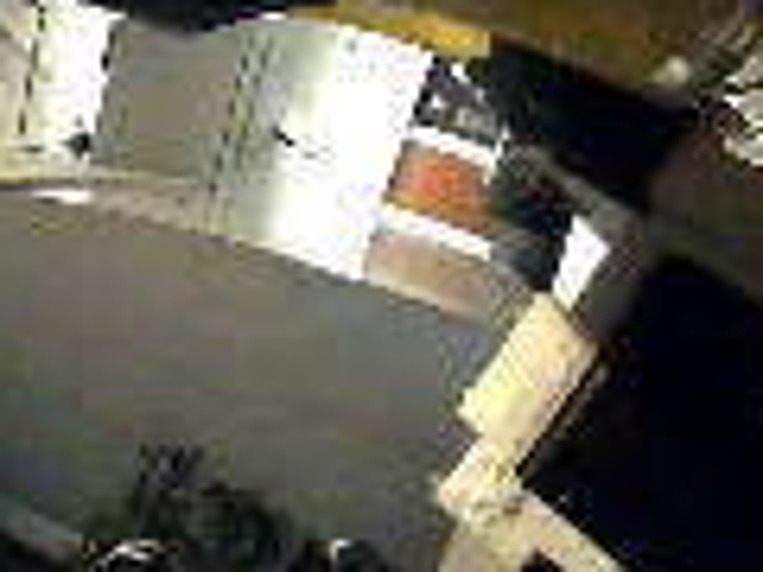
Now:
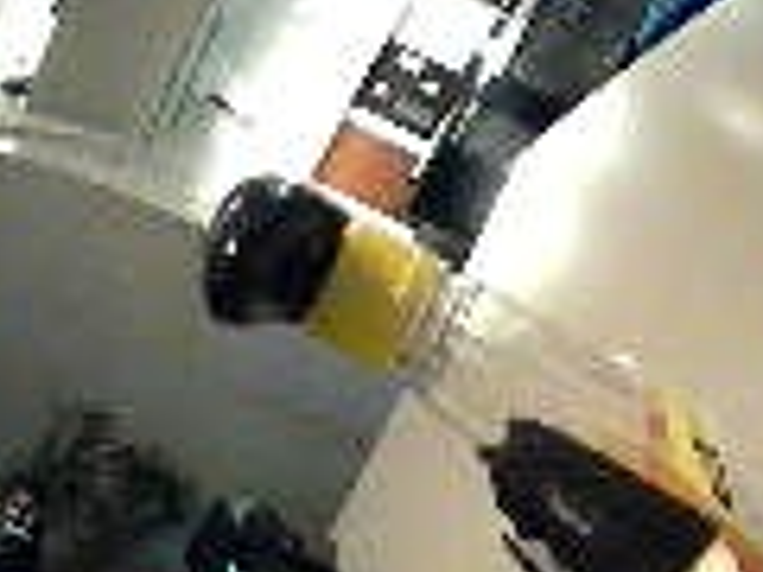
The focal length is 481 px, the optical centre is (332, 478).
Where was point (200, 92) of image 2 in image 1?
[260, 129]
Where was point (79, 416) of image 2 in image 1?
[169, 457]
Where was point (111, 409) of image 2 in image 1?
[202, 449]
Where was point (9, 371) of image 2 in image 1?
[98, 418]
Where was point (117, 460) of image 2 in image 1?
[211, 499]
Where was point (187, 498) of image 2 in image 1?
[283, 537]
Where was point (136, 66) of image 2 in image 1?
[194, 111]
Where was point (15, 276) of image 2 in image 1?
[95, 324]
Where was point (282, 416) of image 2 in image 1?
[377, 443]
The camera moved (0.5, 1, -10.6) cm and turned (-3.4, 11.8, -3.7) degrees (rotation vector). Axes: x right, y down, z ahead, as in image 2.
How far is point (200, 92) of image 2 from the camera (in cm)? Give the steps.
Same point in image 1: (260, 129)
Lens distortion: too large to triangulate
Estimated depth ≈ 357.6 cm
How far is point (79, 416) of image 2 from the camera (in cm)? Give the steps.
Same point in image 1: (169, 457)
Lens distortion: too large to triangulate
Estimated depth ≈ 198.5 cm
